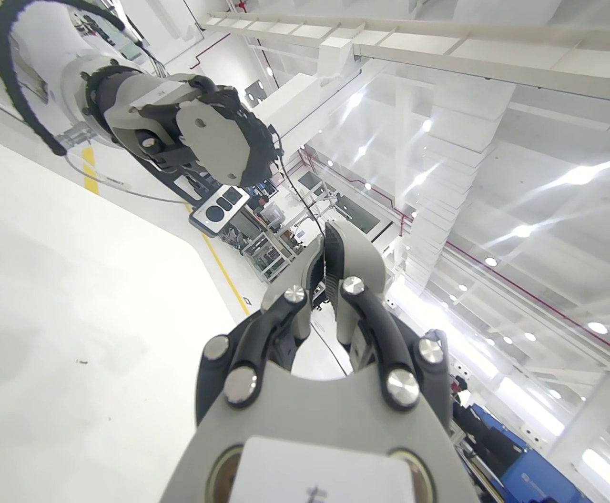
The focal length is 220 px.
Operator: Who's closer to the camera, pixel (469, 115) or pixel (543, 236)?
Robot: pixel (469, 115)
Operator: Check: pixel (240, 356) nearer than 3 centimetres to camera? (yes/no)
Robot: no
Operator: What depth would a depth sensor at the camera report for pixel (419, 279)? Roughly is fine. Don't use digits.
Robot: six hundred seventy-six centimetres
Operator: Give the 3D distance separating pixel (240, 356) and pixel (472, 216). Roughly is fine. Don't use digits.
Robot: five hundred thirty-four centimetres
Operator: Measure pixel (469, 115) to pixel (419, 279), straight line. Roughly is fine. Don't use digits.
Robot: five hundred ten centimetres
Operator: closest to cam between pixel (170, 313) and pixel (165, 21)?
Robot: pixel (170, 313)
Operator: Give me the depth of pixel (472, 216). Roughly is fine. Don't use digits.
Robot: four hundred thirty-eight centimetres
